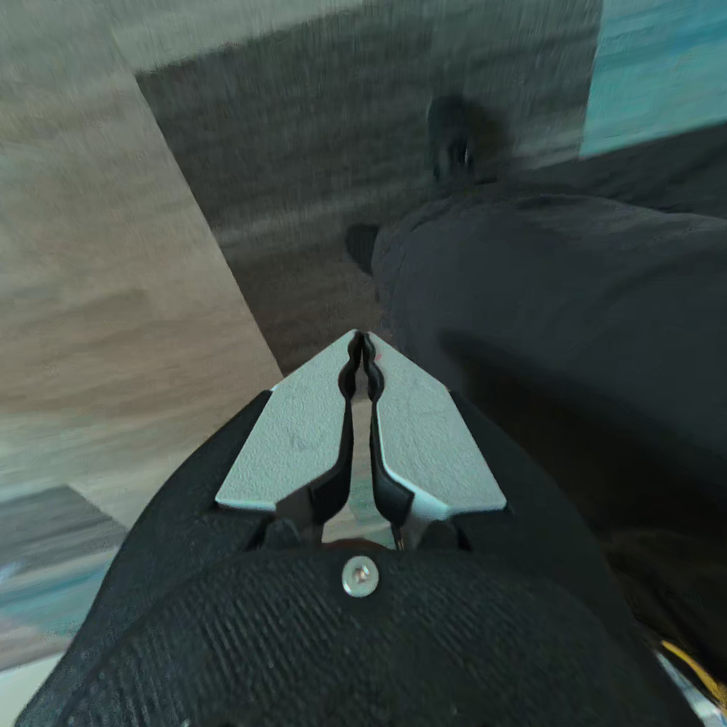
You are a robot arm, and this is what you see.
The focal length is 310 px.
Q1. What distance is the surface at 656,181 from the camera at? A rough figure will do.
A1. 78 centimetres, roughly.

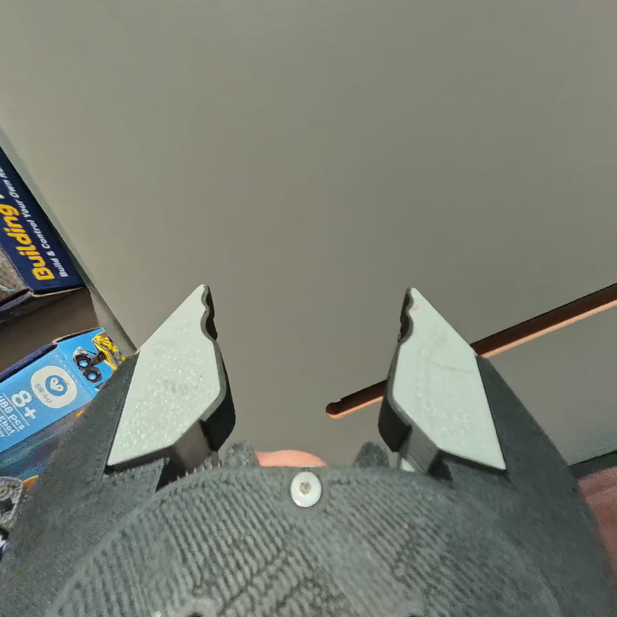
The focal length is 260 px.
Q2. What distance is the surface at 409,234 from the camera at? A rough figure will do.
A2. 24 centimetres, roughly.

